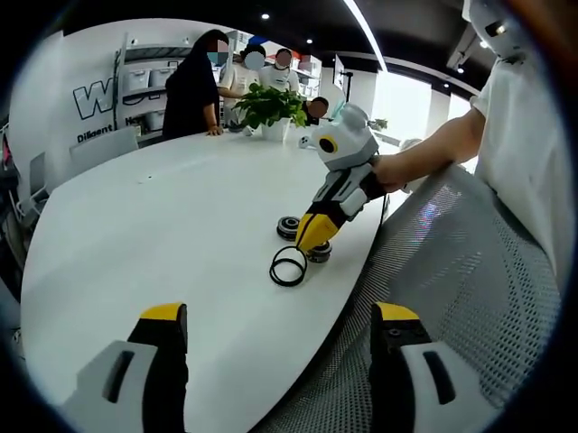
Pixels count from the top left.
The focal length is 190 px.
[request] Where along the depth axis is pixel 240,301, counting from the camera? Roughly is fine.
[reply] The estimated depth of pixel 240,301 from the camera is 0.20 m.
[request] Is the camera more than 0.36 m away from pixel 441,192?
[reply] no
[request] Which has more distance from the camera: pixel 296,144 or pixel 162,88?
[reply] Between pixel 162,88 and pixel 296,144, the greater distance from the camera belongs to pixel 162,88.
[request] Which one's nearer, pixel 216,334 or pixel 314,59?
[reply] Looking at pixel 216,334 and pixel 314,59, the camera sits closer to pixel 216,334.
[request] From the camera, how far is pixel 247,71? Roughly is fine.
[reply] The range from the camera to pixel 247,71 is 1.27 m.
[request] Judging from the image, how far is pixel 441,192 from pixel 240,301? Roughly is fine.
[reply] As the crow flies, pixel 441,192 to pixel 240,301 is 0.32 m.
